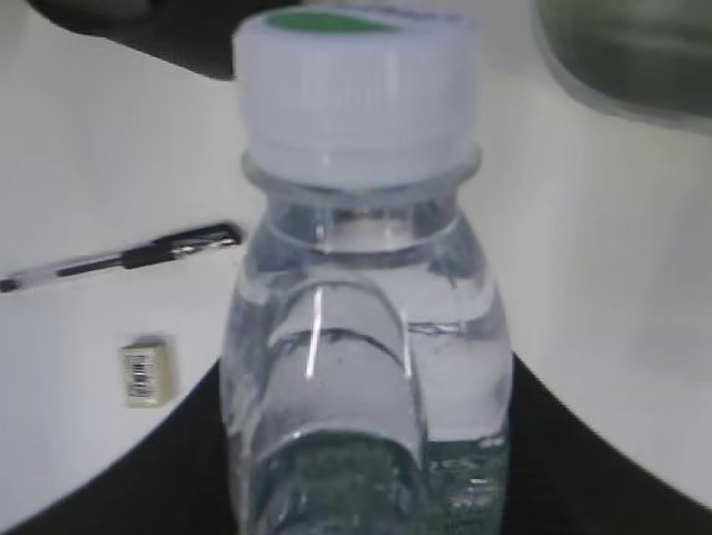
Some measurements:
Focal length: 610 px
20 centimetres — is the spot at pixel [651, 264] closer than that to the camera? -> No
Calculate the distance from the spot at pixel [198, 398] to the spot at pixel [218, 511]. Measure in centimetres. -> Approximately 2.0 centimetres
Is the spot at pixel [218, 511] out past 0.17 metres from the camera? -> No
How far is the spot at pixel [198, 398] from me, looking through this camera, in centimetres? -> Approximately 9.5 centimetres
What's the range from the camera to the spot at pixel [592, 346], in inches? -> Approximately 11.2 inches
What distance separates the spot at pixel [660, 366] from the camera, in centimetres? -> Approximately 27.9 centimetres
